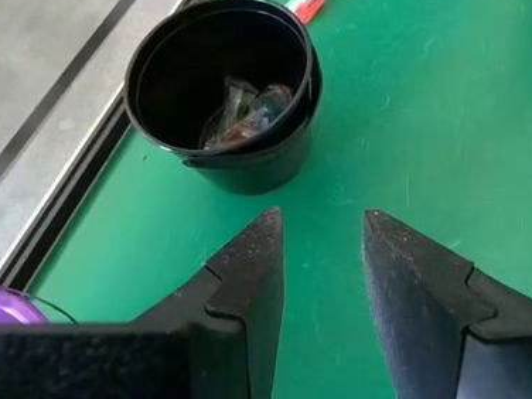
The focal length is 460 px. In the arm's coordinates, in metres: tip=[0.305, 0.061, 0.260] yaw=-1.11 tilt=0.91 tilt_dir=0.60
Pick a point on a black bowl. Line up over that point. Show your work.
Black bowl: pixel (159, 74)
Going straight down, the gripper lands at: (364, 363)
Error right in the picture ≈ -0.148 m
Error up in the picture ≈ 0.217 m
Picture right, in the arm's axes = (cos(yaw), sin(yaw)) = (cos(-1.11), sin(-1.11)) = (0.445, -0.896)
Picture up, in the arm's axes = (-sin(yaw), cos(yaw)) = (0.896, 0.445)
Move = error right × picture right + error up × picture up = -0.148 × (0.445, -0.896) + 0.217 × (0.896, 0.445) = (0.129, 0.229) m
Target = tip + move = (0.305, 0.061) + (0.129, 0.229) = (0.434, 0.290) m
Length of the move = √(0.129² + 0.229²) = 0.263 m
Lined up before the move (within 0.02 m)? 0.263 ≥ 0.02, so no
